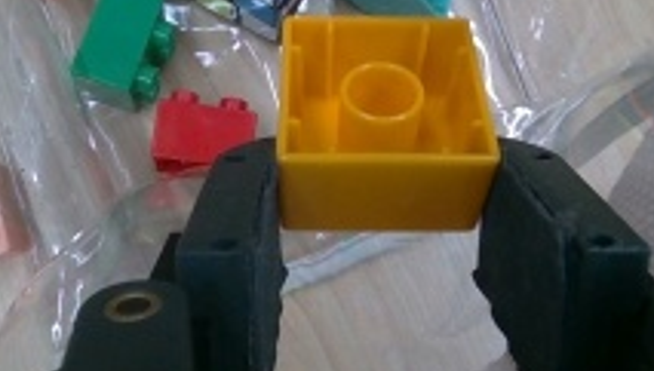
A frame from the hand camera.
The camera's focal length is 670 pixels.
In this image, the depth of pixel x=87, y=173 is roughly 232 mm.
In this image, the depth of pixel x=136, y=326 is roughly 63 mm.
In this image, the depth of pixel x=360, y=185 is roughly 89 mm.
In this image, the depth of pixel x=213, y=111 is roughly 213 mm.
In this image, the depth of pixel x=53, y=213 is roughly 229 mm.
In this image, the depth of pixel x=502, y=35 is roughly 269 mm.
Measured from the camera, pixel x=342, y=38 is 97 mm away.
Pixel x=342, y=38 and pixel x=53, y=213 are 166 mm apart.
